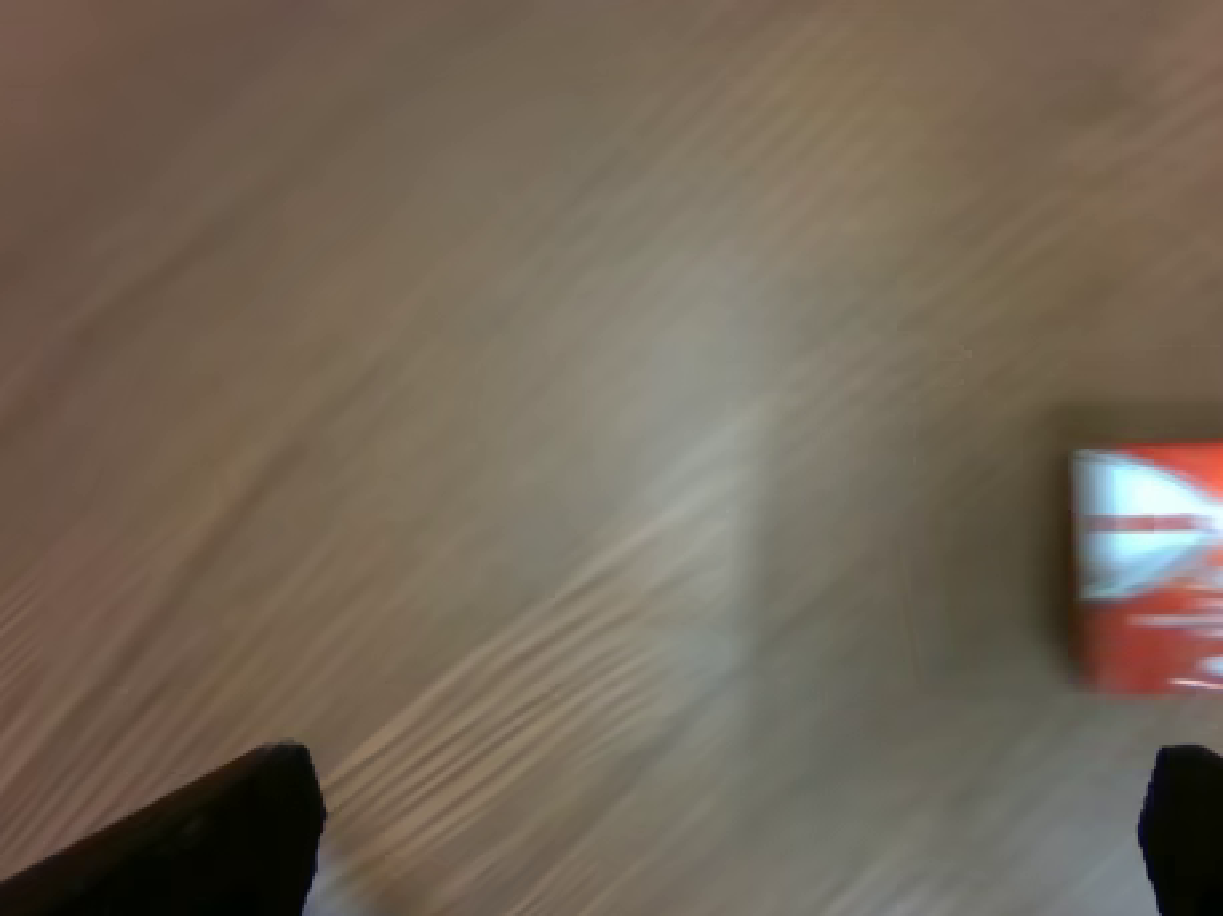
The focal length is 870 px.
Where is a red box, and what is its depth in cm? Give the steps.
Position in the image: (1192, 508)
Edge pixels: (1190, 445), (1204, 687)
Apparent span = sqrt((1204 - 1190)**2 + (687 - 445)**2) = 242 px
Real span ~ 8.4 cm
Distance from the camera = focal length * real span / apparent span = 870 * 8.4 / 242 = 30.2 cm
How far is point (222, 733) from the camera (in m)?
0.37
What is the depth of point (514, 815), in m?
0.35
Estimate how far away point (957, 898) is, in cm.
33.7
